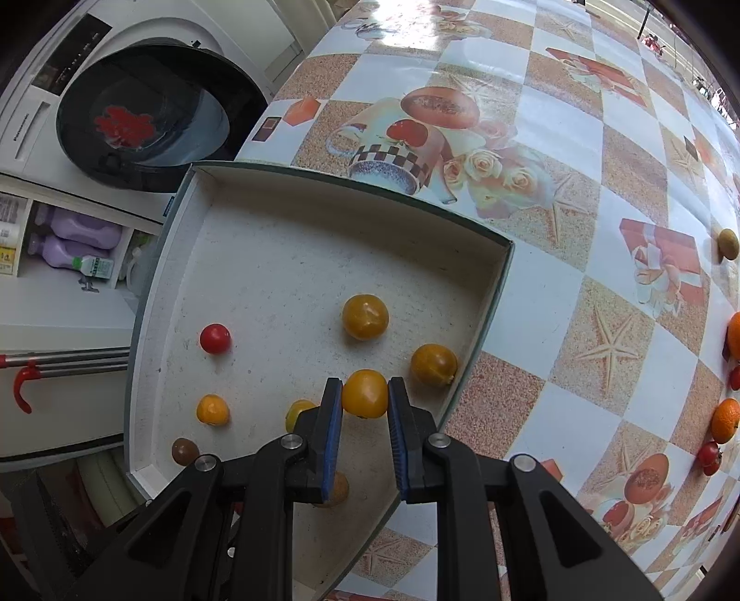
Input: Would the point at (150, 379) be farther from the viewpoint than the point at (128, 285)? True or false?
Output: false
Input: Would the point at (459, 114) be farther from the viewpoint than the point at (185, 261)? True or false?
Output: false
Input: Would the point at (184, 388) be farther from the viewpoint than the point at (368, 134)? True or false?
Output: true
